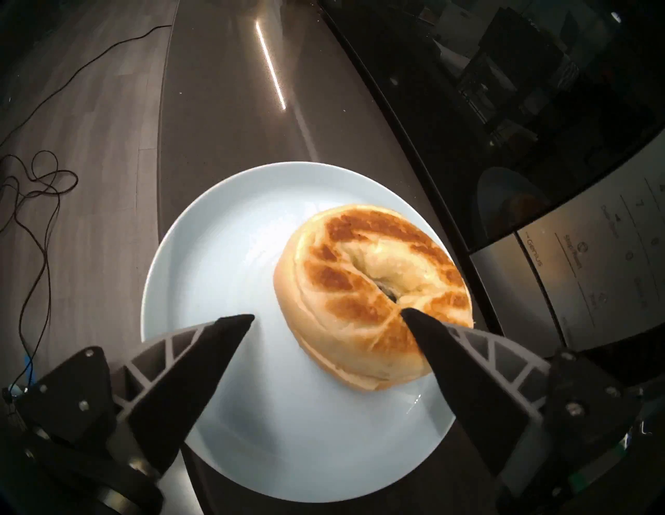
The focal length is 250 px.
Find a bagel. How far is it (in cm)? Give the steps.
Position in the image: (373, 295)
Opposite edges: (297, 229), (413, 336)
Size in the image = sqrt((413 - 297)^2 + (336 - 229)^2) = 158 px
Real size ≈ 7.4 cm
Distance from the camera = focal length * real size / size in the image = 250 * 7.4 / 158 = 11.7 cm
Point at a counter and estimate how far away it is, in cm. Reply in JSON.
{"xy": [271, 68], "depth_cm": 23.0}
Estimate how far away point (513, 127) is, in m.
0.142
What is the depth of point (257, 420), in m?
0.109
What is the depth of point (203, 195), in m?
0.130
